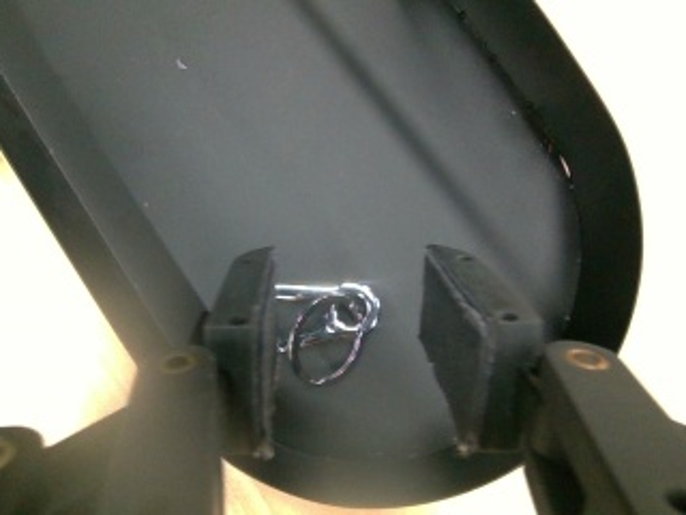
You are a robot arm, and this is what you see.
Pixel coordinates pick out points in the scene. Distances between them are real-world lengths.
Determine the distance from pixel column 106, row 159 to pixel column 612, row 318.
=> 6.8 in
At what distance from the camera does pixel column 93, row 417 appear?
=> 6.0 in
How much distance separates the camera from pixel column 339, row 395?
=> 6.2 in
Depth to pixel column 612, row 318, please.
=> 5.7 in
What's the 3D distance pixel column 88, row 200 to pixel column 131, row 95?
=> 1.6 in
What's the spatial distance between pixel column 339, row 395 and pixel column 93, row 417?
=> 3.3 in
